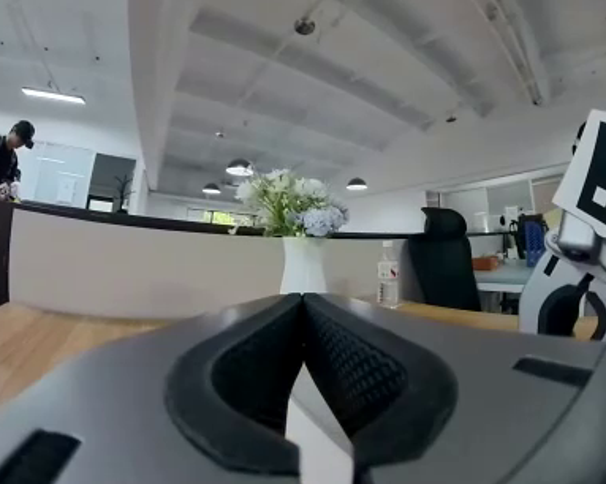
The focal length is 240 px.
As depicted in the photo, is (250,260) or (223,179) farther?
(223,179)

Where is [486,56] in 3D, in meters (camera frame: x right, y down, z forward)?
(2.823, -2.577, 2.310)

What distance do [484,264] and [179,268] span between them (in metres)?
1.744

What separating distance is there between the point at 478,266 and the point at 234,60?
12.699 feet

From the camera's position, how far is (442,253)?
1136mm

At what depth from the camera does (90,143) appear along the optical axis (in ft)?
11.175

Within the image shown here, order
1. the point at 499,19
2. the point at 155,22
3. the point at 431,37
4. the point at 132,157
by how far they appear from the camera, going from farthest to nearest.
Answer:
the point at 132,157
the point at 431,37
the point at 499,19
the point at 155,22

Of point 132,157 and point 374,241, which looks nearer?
point 374,241

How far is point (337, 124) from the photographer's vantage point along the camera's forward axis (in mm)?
4711

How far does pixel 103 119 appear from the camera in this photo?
3.459 metres

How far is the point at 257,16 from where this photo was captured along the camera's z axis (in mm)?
2062

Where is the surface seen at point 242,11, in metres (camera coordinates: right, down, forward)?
(-0.757, -2.743, 1.976)

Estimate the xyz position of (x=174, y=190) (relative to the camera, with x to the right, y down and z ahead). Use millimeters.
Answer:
(-3259, -1185, 5513)

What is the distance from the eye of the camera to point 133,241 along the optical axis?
53.0 cm

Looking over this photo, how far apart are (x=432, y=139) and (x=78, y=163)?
766.5 centimetres

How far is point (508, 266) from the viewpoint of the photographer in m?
1.436

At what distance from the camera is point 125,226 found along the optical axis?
51.7 centimetres

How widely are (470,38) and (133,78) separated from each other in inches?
159.05

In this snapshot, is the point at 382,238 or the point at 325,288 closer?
the point at 325,288

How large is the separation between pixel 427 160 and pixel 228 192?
5.160 meters

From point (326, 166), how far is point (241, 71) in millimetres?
3968

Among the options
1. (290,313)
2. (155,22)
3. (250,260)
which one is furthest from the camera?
(155,22)

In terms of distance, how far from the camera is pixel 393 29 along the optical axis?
2117 mm
